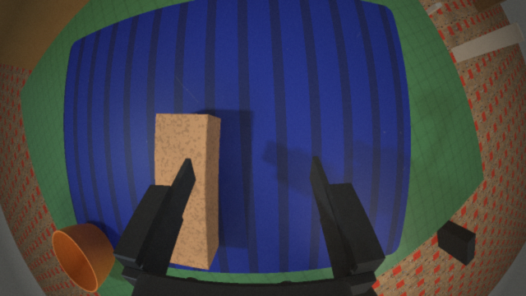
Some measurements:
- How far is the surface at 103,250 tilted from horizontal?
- 78°
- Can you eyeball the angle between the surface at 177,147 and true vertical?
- 90°
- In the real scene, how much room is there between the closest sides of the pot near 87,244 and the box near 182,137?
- 5.2 inches
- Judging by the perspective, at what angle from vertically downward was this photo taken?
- 4°
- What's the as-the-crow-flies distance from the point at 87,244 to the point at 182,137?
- 9.1 inches
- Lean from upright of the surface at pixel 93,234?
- 13°
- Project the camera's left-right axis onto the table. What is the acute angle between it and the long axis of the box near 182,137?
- 87°
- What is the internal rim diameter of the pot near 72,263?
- 4.2 inches
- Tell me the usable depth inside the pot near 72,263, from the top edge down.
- 2.5 inches
